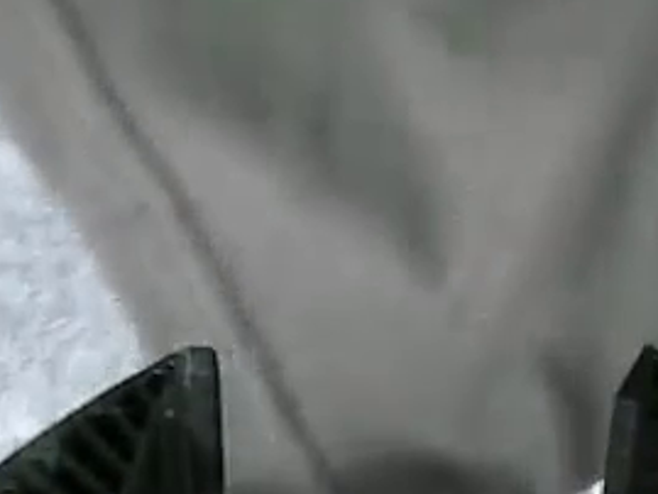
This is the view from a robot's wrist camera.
### depth from camera for point (147, 302)
Give it in cm. Just the number.
20.2

### How far does point (500, 402) lie from the point of view of this shot, in cm? Just the number.
21.3

### At what distance from the camera does point (218, 211) appear, in cm? Just the number.
19.5

